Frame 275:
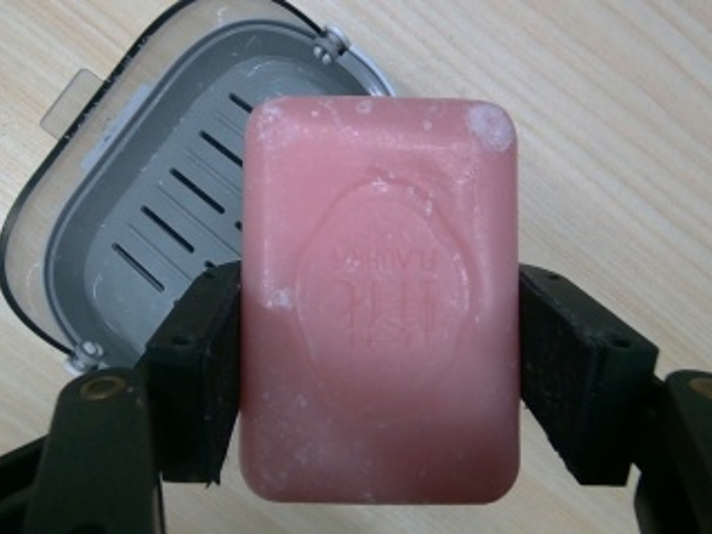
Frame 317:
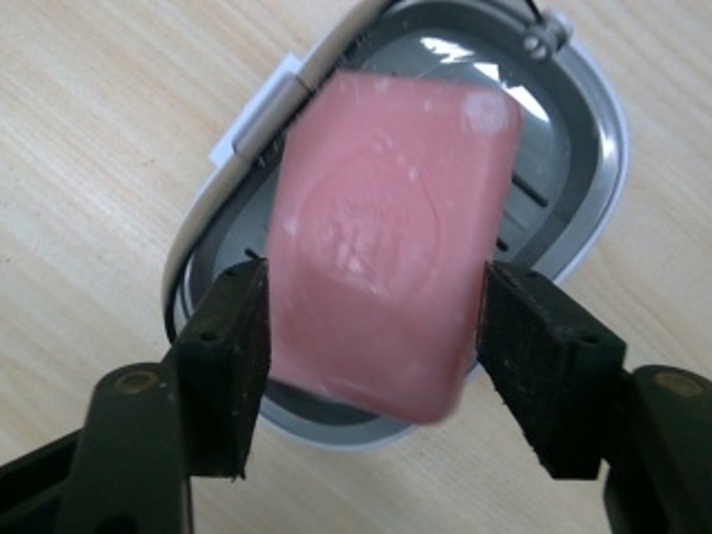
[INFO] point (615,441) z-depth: 7.2 centimetres
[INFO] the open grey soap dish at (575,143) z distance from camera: 16.9 centimetres
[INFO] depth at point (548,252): 17.2 centimetres
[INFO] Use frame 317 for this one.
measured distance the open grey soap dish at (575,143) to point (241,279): 13.2 centimetres
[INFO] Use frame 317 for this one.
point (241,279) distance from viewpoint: 9.2 centimetres
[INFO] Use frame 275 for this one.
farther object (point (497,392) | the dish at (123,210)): the dish at (123,210)
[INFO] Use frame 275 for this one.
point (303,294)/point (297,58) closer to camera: point (303,294)
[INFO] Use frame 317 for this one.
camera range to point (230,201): 16.9 centimetres
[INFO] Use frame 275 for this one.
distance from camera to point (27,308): 18.8 centimetres
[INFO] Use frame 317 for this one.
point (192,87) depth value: 16.9 centimetres
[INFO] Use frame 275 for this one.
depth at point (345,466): 8.3 centimetres
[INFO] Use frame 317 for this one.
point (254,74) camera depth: 16.8 centimetres
